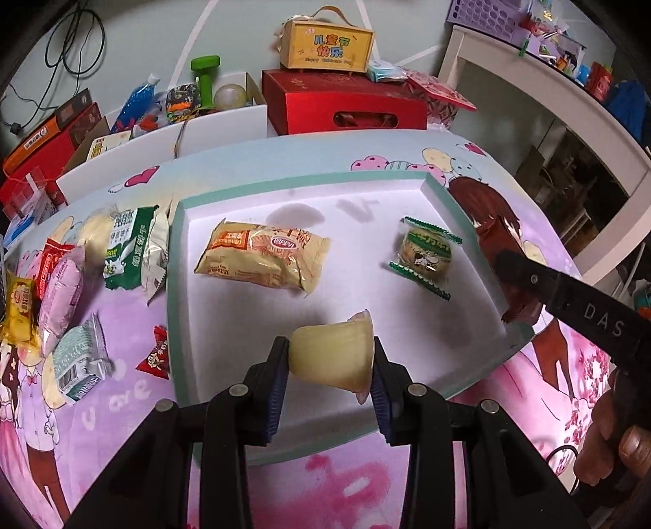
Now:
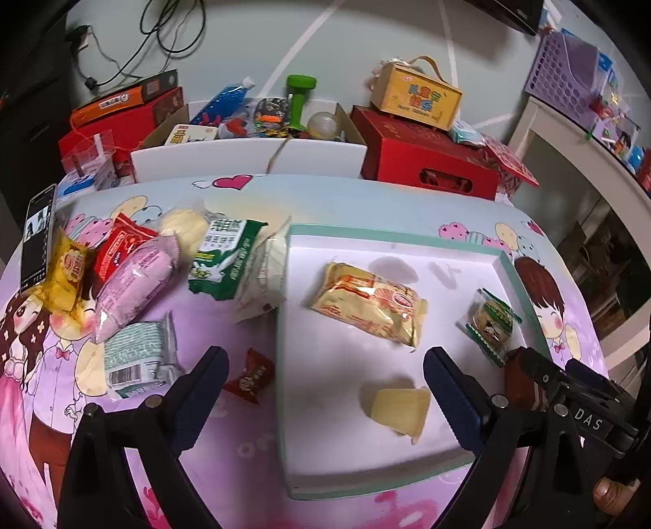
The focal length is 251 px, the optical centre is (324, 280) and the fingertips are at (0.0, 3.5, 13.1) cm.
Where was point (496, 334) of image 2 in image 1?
[432, 264]
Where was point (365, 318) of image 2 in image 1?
[251, 271]
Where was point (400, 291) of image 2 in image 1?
[282, 233]
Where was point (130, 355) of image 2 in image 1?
[68, 358]
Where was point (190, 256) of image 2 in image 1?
[104, 257]
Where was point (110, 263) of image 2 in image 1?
[45, 285]
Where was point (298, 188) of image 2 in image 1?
[201, 164]
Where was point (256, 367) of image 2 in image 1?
[160, 342]
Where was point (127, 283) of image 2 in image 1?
[52, 296]
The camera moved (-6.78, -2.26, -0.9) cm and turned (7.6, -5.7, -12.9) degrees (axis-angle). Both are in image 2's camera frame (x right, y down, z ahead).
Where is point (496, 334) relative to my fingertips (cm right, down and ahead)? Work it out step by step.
In image 1: (432, 264)
Lens distortion: too large to triangulate
Estimated depth ≈ 20.4 cm
Right of the camera ≈ 17.3 cm
Down from the camera ≈ 5.5 cm
From the fingertips = (right, down, depth) − fingertips = (17.3, 5.5, 20.4) − (0.0, 3.5, 13.1) = (17.3, 2.0, 7.3) cm
Between the fingers? no
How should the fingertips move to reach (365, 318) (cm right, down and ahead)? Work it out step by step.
In image 1: (251, 271)
Lens distortion: small
With the camera's turn undone = (251, 271) rotated by (-7.6, 5.7, 12.9) degrees = (277, 291)
Parallax in x = 277 − 365 = -88 px
Pixels from centre = 277 − 324 = -47 px
Depth = (focal length × move right − pixels from centre × move ahead) ÷ parallax = (251 × (-6.78) − (-47) × (-0.9)) ÷ (-88) = (-1701.78 − 42.3) ÷ (-88) = -1744.08 ÷ (-88) = 19.8 cm
Right of the camera = (x − centre x) × depth ÷ focal length = (365 − 324) × 19.8 ÷ 251 = 3.2 cm
Down from the camera = (y − centre y) × depth ÷ focal length = (318 − 280) × 19.8 ÷ 251 = 3.0 cm
From the fingertips = (right, down, depth) − fingertips = (3.2, 3.0, 19.8) − (0.0, 3.5, 13.1) = (3.2, -0.5, 6.7) cm
Between the fingers? no
